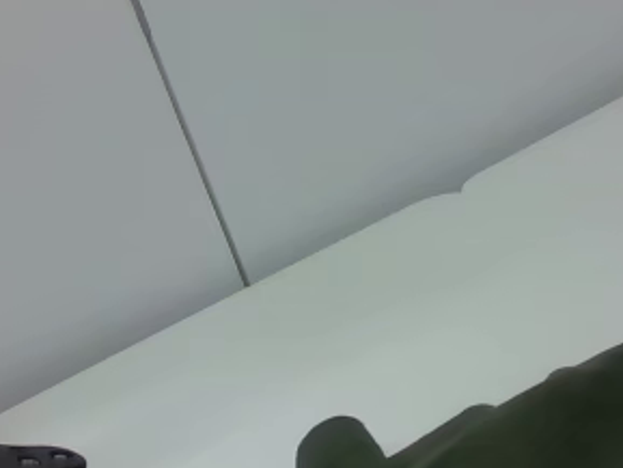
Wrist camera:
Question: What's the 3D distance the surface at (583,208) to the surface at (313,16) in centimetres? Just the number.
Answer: 23.0

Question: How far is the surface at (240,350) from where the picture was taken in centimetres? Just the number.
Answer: 78.1

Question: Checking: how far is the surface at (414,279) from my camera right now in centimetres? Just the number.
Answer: 78.6

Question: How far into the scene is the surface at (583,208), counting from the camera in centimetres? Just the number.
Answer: 79.5

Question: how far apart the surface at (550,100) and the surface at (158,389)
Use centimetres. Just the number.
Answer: 38.7

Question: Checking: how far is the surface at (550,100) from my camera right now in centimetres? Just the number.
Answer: 97.6

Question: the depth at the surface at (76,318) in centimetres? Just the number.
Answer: 85.9

